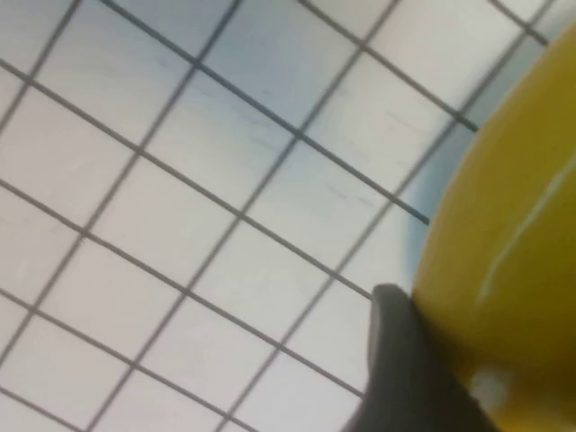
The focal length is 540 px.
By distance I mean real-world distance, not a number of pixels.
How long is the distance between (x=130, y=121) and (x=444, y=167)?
0.129 meters

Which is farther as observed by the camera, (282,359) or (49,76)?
(282,359)

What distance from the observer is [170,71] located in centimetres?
21.2

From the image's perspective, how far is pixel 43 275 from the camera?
22.7cm

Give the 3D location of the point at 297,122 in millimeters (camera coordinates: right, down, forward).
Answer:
(5, -42, 220)

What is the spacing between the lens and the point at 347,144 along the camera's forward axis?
0.735ft

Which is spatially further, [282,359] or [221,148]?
[282,359]

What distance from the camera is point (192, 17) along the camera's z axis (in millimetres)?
208

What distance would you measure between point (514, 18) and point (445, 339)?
0.168 m

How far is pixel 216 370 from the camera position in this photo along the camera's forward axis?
0.243 m

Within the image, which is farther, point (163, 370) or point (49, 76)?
point (163, 370)

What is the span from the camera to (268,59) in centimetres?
21.3

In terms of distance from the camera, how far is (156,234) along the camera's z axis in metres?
0.227

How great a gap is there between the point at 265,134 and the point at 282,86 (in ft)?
0.064

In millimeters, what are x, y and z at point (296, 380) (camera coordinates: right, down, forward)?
(5, 69, 247)

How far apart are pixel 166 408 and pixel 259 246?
8.5 centimetres

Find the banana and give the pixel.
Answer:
(514,251)

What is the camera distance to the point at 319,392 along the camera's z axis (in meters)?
0.249
